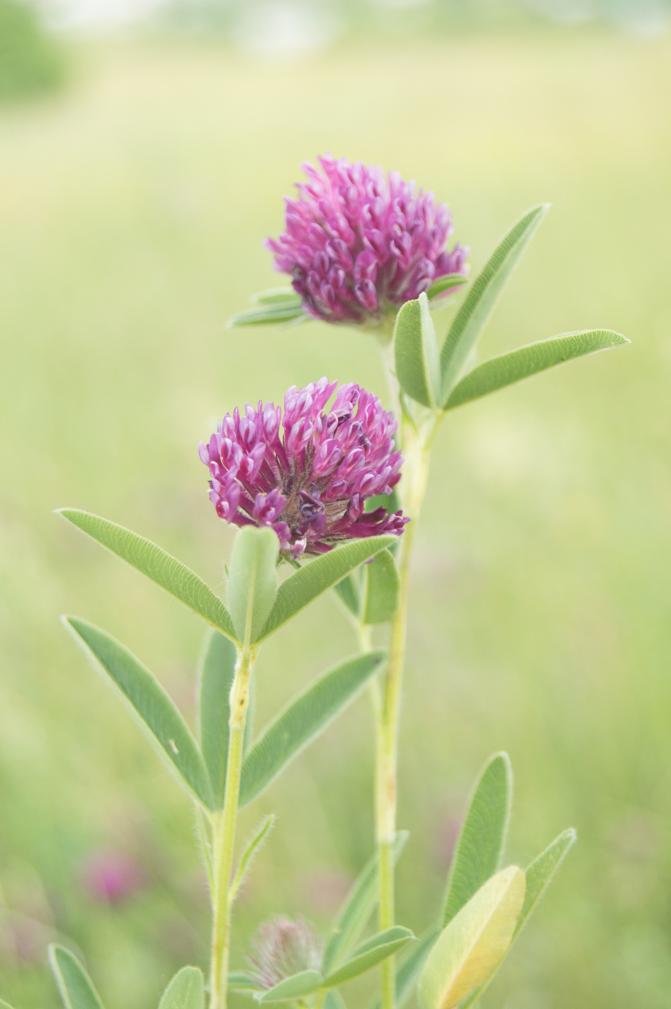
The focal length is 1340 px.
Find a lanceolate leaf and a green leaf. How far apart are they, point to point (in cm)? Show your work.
Lanceolate leaf: at (148, 705), depth ≈ 19.6 cm
Green leaf: at (486, 297), depth ≈ 20.9 cm
Offset in the image plane ≈ 8.0 cm
Depth offset = 20.9 − 19.6 = 1.3 cm
Total distance = √(offset in the image plane² + depth offset²) = √(8.0² + 1.3²) = 8.1 cm
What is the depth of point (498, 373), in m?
0.20
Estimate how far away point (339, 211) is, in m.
0.21
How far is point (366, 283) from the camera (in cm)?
20.3
